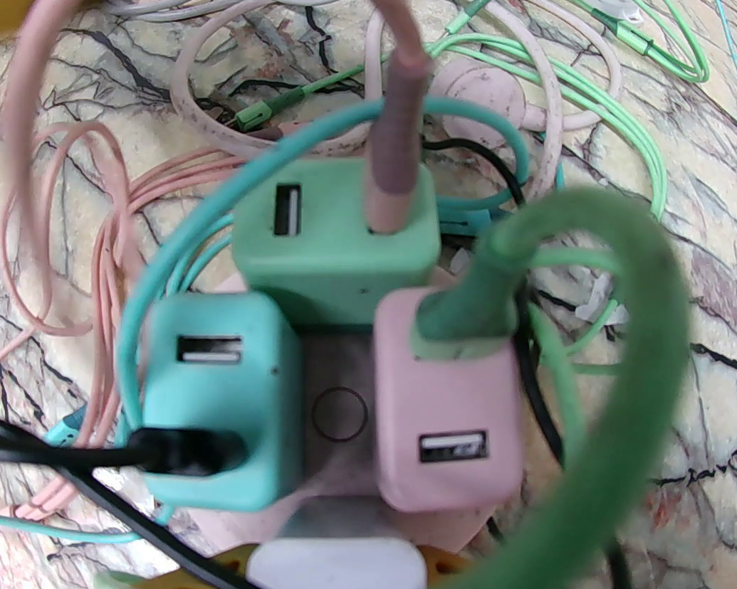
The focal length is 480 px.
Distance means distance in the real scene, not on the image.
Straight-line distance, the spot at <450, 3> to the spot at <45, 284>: 9.6 inches.
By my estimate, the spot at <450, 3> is 8.7 inches from the camera.
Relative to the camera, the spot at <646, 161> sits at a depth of 7.3 inches.
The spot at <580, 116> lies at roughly 7.6 inches from the camera.
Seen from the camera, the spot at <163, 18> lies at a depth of 8.6 inches.
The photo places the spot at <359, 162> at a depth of 3.7 inches.
